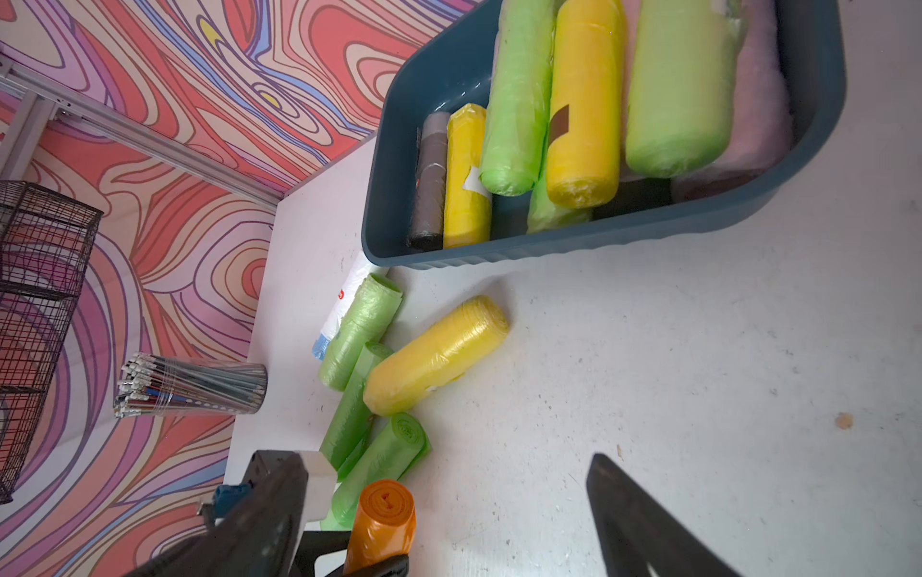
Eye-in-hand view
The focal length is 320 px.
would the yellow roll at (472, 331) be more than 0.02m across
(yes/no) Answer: Yes.
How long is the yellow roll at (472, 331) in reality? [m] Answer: 0.164
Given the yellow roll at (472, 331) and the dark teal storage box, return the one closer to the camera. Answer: yellow roll
